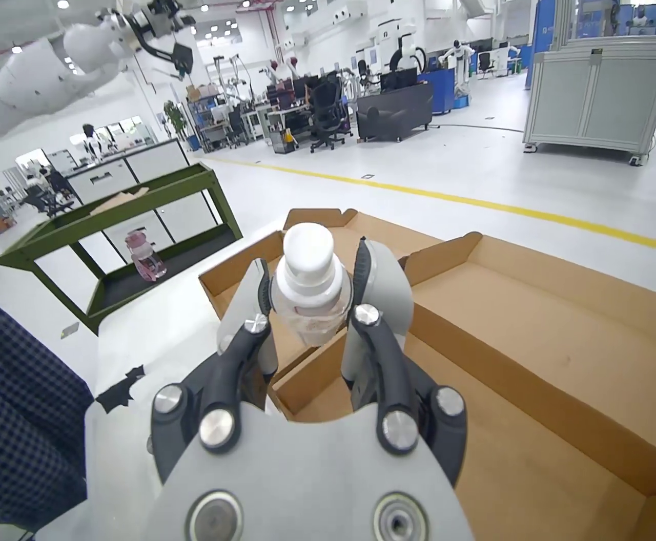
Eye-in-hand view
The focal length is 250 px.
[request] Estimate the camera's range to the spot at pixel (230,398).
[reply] About 6.4 cm.
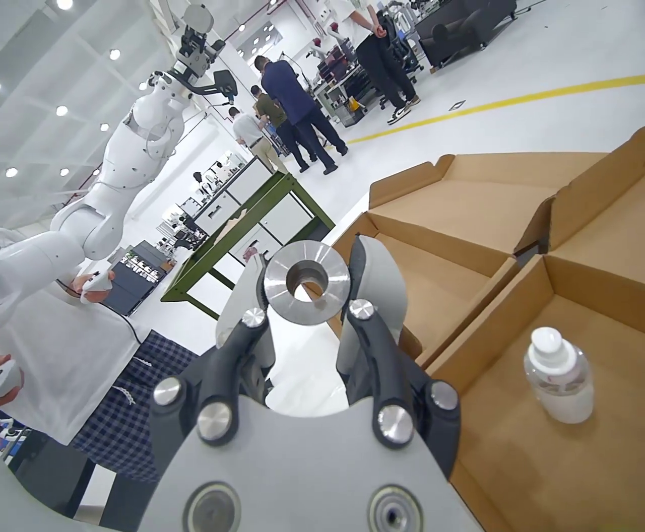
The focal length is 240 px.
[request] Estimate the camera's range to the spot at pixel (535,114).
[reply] About 129.3 cm.
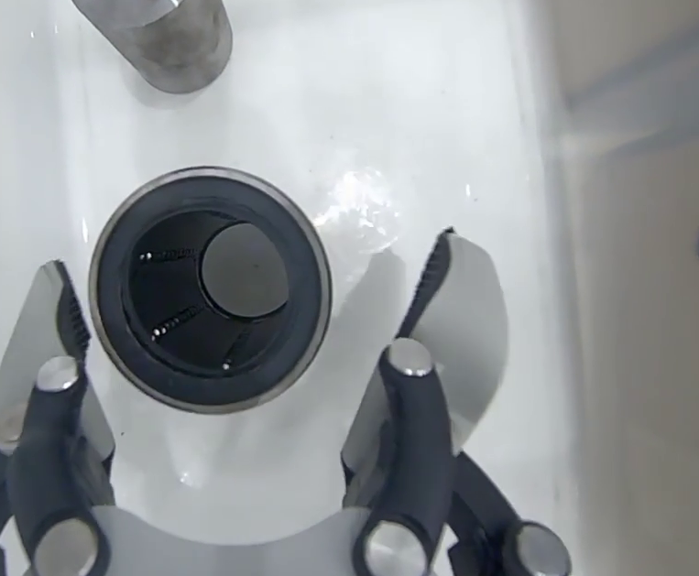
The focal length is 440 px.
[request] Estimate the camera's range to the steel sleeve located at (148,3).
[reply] About 9.5 cm.
